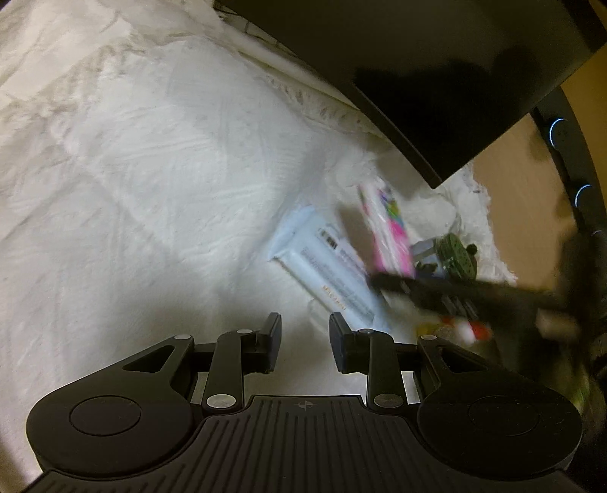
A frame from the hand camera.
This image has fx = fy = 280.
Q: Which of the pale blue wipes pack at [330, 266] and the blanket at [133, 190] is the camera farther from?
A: pale blue wipes pack
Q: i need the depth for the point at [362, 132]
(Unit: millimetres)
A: 357
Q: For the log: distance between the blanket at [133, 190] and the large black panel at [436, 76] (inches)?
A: 13
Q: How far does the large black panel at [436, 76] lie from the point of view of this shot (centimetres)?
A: 25
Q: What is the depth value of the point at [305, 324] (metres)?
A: 0.21
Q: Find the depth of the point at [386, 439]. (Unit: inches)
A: 2
